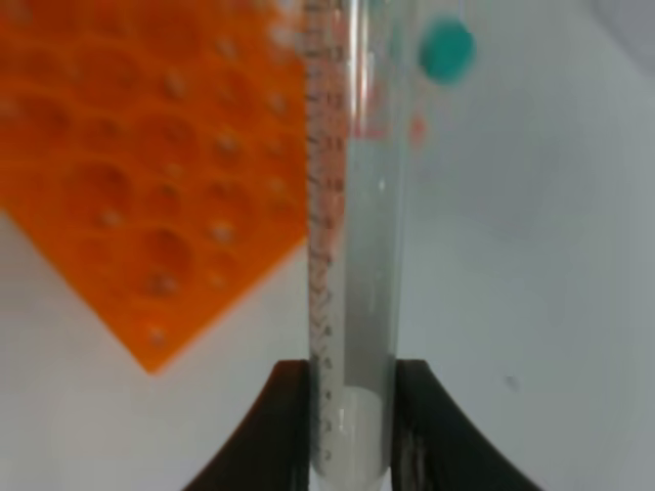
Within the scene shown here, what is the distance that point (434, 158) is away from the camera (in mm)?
355

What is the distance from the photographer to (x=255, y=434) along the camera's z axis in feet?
0.279

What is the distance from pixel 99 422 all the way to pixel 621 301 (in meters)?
0.293

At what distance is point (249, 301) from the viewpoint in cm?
30.8

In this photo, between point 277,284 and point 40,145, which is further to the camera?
point 277,284

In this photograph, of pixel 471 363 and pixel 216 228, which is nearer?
pixel 216 228

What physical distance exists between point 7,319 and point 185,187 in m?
0.100

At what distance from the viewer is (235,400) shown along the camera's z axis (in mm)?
296

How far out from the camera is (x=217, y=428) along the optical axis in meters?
0.291

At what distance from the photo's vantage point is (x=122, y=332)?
0.278 meters

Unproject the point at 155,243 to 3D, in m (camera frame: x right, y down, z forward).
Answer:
(-0.074, -0.001, 0.263)

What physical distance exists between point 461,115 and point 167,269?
0.196 meters

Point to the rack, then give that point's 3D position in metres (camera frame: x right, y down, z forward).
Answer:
(144, 153), at (-0.077, -0.039, 0.262)

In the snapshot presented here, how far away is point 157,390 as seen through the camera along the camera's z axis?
288 millimetres

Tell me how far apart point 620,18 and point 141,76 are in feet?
1.002

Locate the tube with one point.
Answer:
(357, 235)

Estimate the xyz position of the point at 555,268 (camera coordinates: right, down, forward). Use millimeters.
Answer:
(130, 13, 363)

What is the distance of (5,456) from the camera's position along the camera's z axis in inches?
10.45
